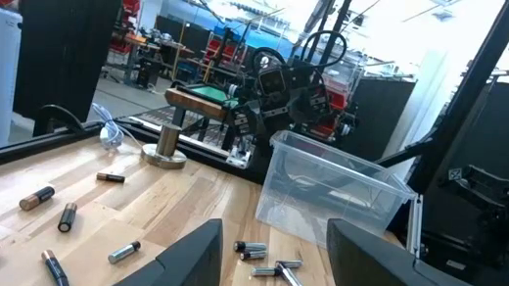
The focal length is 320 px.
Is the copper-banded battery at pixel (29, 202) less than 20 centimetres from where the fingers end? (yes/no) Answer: no
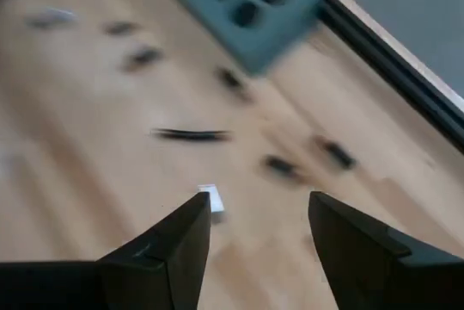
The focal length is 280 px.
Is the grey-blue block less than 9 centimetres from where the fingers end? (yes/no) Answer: no
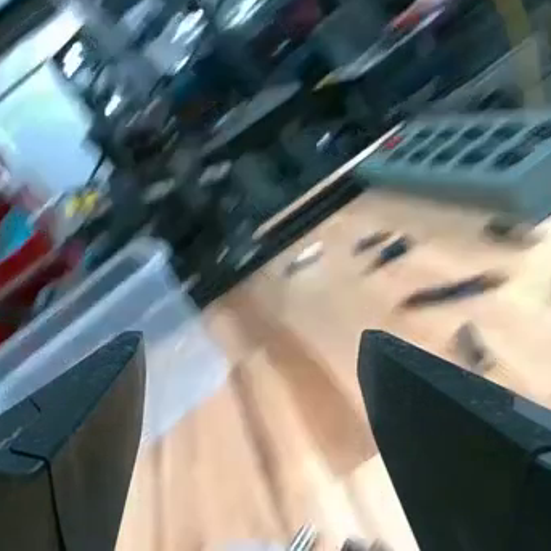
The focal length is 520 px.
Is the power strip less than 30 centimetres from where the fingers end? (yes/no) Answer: no
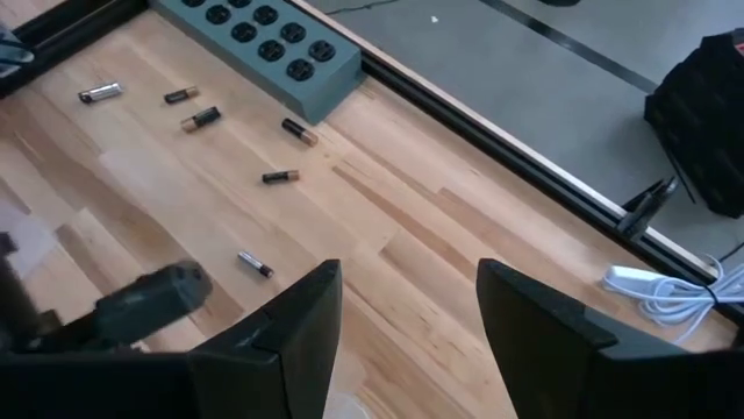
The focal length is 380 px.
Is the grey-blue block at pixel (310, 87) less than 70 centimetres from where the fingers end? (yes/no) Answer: yes
